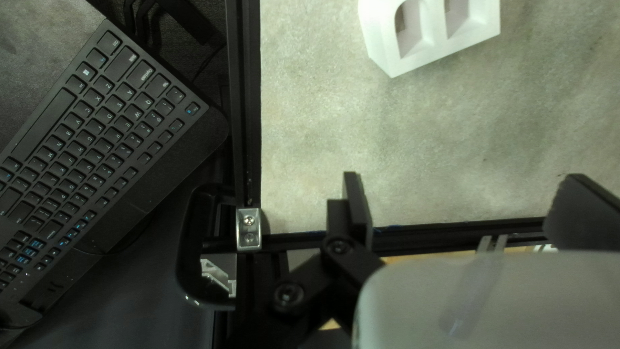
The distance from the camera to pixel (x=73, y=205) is 17.0 in.
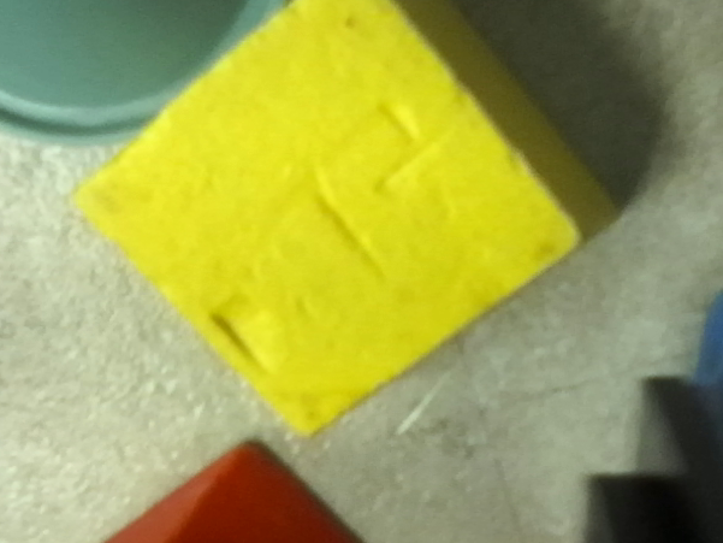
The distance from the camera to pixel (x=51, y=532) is 7.5 in.
